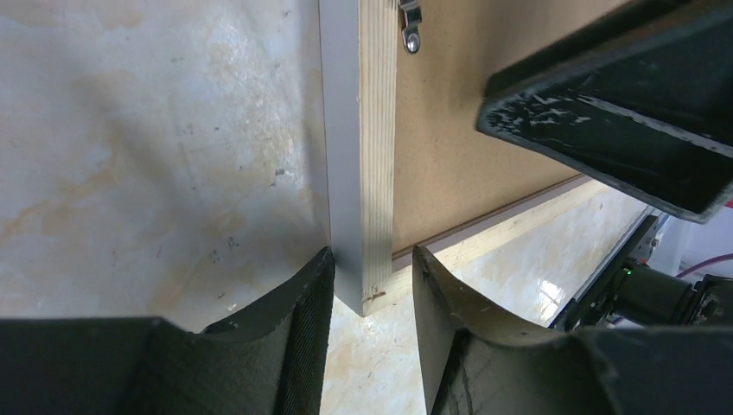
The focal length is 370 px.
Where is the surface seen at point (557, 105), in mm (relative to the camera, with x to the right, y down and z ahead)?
(63, -35, 127)

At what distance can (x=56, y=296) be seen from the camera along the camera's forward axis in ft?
0.322

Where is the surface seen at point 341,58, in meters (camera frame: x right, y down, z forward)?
(-0.010, -0.047, 0.116)

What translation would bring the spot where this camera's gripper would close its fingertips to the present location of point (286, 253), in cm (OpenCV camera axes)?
(-3.2, -0.2, -0.9)

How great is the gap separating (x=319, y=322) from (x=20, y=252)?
7.6cm

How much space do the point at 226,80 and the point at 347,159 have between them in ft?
0.146

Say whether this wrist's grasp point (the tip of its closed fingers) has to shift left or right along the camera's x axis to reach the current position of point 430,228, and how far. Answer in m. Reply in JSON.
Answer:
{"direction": "right", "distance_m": 0.029}

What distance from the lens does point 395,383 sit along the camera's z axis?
21.6 cm

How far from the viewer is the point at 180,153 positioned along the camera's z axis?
0.348ft

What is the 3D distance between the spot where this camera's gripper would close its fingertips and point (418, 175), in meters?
0.043

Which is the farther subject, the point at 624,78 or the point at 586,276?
the point at 586,276

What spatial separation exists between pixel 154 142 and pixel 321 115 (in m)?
0.053

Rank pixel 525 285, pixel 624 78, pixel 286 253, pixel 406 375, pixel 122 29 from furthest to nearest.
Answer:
1. pixel 525 285
2. pixel 406 375
3. pixel 286 253
4. pixel 624 78
5. pixel 122 29

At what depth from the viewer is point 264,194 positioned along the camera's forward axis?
12.7cm

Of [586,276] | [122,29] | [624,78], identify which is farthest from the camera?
[586,276]

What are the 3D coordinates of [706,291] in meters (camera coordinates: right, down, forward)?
(0.322, 0.081, 0.356)

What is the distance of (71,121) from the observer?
89 mm

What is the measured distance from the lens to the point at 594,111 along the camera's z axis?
12.4 cm

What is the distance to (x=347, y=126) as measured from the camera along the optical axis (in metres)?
0.123

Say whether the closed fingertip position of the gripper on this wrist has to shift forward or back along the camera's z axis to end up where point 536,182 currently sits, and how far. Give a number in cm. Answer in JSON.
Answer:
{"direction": "forward", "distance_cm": 8.8}

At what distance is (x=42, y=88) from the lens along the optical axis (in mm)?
84

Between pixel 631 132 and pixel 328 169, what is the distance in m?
0.104

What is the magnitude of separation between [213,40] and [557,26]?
0.592 ft

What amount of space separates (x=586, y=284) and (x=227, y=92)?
0.398m

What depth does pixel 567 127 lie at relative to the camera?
0.131 meters

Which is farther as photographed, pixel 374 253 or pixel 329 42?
pixel 374 253

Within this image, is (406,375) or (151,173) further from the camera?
(406,375)
